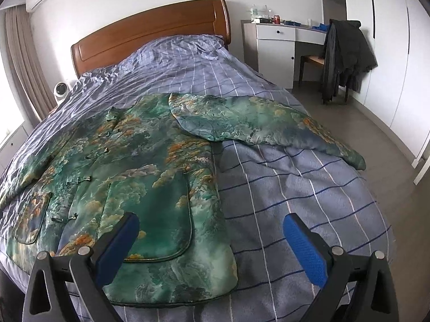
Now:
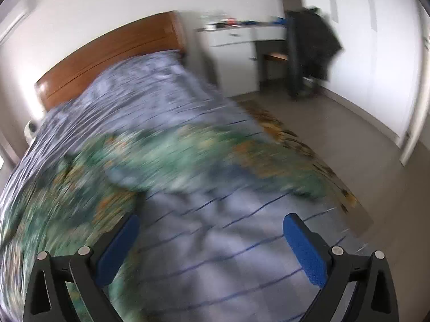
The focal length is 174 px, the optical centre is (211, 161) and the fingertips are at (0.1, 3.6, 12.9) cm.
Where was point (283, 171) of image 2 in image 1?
[338, 143]
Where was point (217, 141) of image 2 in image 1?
[287, 112]
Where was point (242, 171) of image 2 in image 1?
[313, 135]
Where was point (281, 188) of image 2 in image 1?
[339, 153]
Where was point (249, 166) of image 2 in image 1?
[317, 133]
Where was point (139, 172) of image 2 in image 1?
[214, 125]
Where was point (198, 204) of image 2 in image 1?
[273, 157]
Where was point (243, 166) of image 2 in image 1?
[313, 132]
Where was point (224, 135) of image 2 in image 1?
[290, 109]
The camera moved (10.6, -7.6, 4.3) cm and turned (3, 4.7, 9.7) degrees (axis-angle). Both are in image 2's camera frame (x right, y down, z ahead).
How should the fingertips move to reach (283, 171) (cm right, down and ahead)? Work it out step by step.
Match in image 1: (338, 143)
Lens distortion: too large to triangulate
Depth by eye ~ 24.4 cm
Right of the camera ~ 10.8 cm
Down from the camera ~ 1.5 cm
From the fingertips = (right, down, depth) - fingertips = (10.8, 1.5, 24.4) - (0.1, 3.6, 12.9) = (10.7, -2.1, 11.5) cm
Is that point where the fingertips would close? no
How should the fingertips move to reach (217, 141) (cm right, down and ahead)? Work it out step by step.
Match in image 1: (287, 112)
Lens distortion: too large to triangulate
Depth by eye ~ 31.5 cm
Right of the camera ~ 1.2 cm
Down from the camera ~ -3.8 cm
From the fingertips = (right, down, depth) - fingertips = (1.2, -3.8, 31.5) - (0.1, 3.6, 12.9) = (1.1, -7.4, 18.6) cm
Is that point where the fingertips would close? no
